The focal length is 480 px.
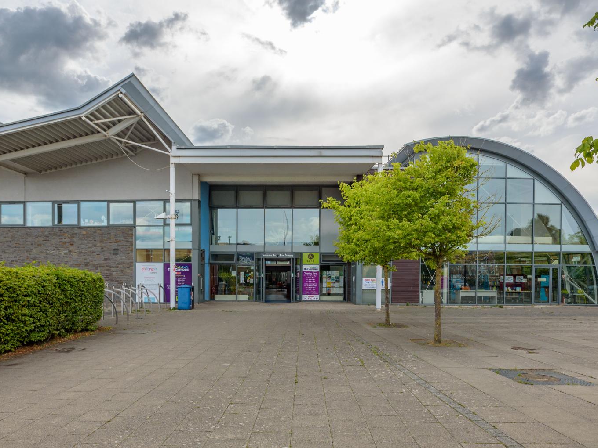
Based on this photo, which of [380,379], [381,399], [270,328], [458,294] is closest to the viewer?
[381,399]

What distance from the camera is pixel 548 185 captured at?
944 inches

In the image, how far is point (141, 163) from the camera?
74.9 feet

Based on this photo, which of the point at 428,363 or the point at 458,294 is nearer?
the point at 428,363

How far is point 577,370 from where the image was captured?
810 centimetres

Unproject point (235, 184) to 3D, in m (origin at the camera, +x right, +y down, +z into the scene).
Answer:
(-3.28, -2.03, 24.35)

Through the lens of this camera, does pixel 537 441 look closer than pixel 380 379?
Yes

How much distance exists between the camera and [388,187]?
11.4m

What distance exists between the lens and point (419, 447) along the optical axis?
170 inches

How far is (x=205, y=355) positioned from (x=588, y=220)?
71.5 ft

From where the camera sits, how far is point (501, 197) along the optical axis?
2372 cm

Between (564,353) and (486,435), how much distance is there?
20.8ft

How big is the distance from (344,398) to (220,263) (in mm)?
18839

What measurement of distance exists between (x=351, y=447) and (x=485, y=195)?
21.5 metres

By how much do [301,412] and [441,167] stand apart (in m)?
7.19

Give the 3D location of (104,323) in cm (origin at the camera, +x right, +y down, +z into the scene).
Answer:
(-591, 301, 1413)

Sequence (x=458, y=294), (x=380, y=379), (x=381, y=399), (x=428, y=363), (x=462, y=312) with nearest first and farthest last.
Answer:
(x=381, y=399) < (x=380, y=379) < (x=428, y=363) < (x=462, y=312) < (x=458, y=294)

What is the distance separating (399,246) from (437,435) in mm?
6832

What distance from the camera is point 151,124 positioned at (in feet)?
65.9

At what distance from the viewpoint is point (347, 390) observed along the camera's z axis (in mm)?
6370

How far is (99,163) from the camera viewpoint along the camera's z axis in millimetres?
22920

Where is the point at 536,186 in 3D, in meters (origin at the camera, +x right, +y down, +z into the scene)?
(11.53, -1.83, 23.94)

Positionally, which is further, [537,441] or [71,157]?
[71,157]
